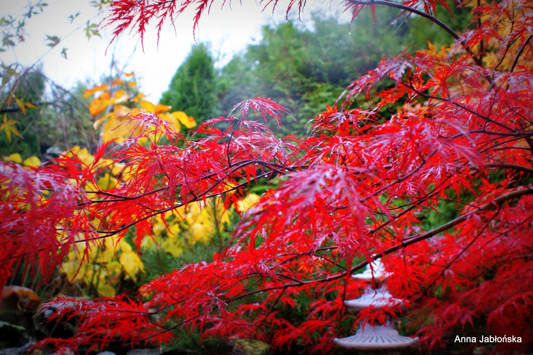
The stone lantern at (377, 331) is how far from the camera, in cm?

Approximately 192.3cm.

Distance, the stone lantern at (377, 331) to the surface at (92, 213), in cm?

Roughly 134.5cm in a straight line.

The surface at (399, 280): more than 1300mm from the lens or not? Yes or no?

Yes.

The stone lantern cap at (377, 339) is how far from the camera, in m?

It's roughly 1.795m from the lens.

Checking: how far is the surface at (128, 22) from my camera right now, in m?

Roughly 1.310m from the viewpoint.

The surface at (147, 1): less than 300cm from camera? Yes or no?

Yes.

